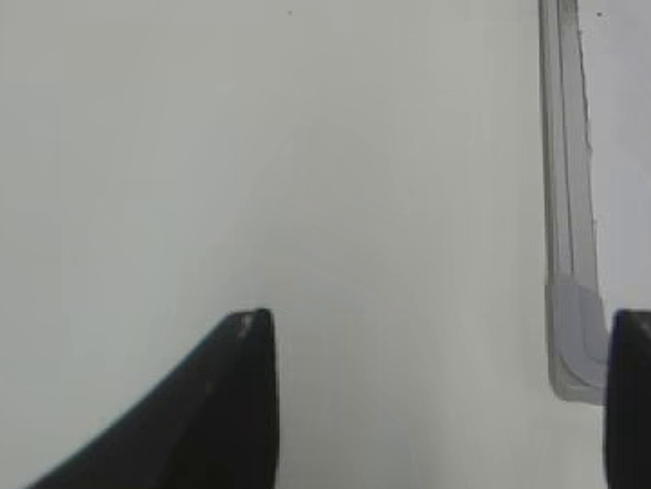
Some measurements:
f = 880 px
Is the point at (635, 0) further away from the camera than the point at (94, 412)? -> Yes
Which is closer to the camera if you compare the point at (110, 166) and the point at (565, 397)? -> point at (565, 397)
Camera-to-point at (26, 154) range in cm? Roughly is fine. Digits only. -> 44
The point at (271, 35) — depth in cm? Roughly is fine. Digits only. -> 47
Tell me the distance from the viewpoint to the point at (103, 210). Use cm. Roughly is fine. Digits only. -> 42
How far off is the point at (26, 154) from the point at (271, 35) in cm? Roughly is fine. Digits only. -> 13
